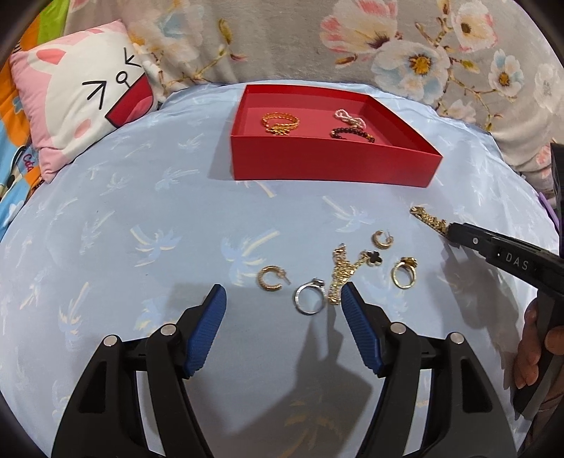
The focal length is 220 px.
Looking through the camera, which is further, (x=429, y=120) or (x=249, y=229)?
(x=429, y=120)

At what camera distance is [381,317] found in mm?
80

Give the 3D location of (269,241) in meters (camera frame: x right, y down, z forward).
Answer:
(-0.010, 0.010, 0.162)

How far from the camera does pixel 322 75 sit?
435 mm

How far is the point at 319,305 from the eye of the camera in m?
0.130

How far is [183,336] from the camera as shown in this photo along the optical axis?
2.73 inches

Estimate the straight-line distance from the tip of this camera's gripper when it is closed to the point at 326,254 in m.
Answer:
0.044

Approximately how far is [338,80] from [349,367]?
22.66 inches

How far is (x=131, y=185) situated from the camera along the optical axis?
20.1cm

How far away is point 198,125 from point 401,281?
35.4cm

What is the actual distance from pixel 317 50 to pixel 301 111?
0.680ft

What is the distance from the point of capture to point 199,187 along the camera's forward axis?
20.1 cm

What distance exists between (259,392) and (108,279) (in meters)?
0.135

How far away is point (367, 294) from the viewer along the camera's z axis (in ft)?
0.445

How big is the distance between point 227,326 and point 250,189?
0.417 feet

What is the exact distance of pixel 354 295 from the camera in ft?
0.324

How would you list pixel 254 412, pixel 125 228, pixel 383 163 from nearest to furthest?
pixel 254 412
pixel 125 228
pixel 383 163

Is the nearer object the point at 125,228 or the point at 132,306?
the point at 132,306

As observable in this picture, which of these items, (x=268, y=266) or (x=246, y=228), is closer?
(x=268, y=266)

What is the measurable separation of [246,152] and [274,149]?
1.03 inches

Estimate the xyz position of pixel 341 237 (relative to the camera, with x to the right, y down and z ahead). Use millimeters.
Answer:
(47, 7, 169)

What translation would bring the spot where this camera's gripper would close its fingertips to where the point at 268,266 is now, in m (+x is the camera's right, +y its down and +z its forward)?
(-0.009, -0.009, 0.016)

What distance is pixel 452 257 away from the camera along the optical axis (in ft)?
0.527

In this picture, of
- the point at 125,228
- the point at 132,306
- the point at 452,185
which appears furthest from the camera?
the point at 452,185

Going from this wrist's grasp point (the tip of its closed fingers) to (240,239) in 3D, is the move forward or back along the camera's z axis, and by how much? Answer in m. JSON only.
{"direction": "forward", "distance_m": 0.031}

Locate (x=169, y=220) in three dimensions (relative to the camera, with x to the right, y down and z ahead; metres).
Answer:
(-0.097, -0.007, 0.170)

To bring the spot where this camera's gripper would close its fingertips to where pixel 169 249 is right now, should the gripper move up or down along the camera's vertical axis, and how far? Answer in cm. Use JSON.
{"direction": "up", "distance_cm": 1.9}
